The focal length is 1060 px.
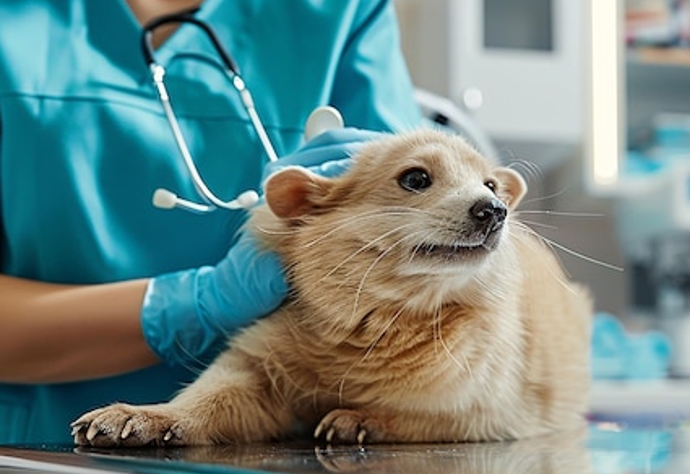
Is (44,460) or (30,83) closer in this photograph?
(44,460)

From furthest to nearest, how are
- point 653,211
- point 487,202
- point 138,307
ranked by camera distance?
1. point 653,211
2. point 138,307
3. point 487,202

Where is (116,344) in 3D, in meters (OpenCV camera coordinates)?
(-0.20, 0.09, 0.94)

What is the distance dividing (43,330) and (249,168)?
29cm

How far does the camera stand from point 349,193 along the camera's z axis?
87cm

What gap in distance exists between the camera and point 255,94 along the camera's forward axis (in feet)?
3.79

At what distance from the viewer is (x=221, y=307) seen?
2.92 ft

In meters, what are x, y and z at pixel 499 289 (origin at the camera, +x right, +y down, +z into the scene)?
(0.13, 0.04, 0.86)

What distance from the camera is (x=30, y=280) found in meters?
1.07

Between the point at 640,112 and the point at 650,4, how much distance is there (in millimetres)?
378

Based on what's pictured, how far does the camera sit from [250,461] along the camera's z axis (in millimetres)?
591

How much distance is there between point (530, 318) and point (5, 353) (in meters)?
0.47

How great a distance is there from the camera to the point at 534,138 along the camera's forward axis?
277cm

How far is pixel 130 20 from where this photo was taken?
1172mm

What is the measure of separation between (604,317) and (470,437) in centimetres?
183

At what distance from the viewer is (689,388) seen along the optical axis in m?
2.27

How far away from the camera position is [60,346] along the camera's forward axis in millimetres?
950

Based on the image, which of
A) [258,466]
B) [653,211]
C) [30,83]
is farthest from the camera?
[653,211]

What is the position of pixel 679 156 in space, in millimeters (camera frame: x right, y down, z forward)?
(893, -215, 2808)

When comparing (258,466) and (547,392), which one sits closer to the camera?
(258,466)

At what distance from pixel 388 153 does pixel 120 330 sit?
0.28m

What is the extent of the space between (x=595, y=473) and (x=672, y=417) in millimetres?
1722

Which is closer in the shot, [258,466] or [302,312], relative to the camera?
[258,466]
